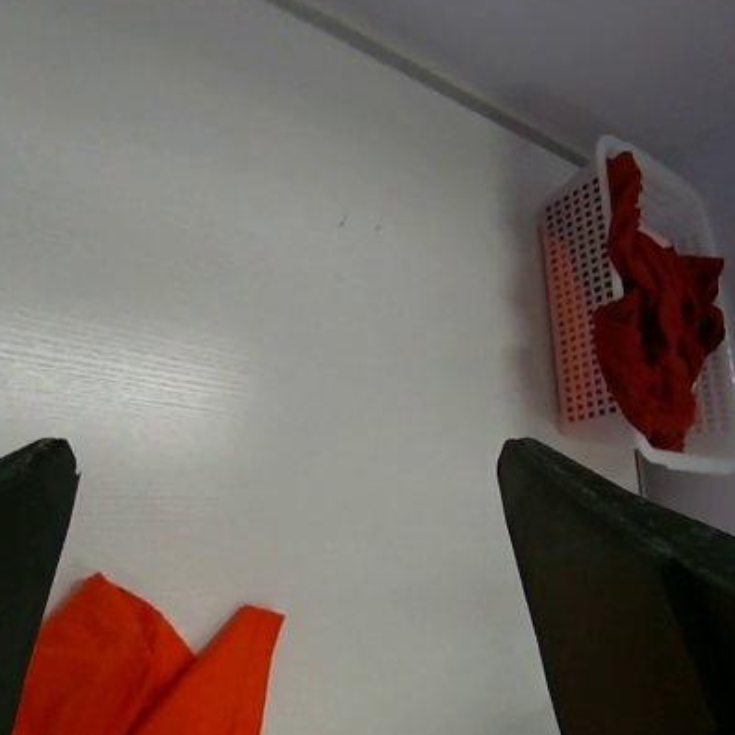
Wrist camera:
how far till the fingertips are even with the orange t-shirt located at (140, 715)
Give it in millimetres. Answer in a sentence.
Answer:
The orange t-shirt located at (140, 715) lies ahead of the gripper tips, along the gripper axis, by 30 mm.
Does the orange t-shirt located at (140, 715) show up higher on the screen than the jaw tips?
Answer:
No.
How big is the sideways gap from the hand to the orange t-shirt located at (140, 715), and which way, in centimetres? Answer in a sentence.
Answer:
The off-center distance of the orange t-shirt located at (140, 715) from the gripper centerline is 9.6 cm left.
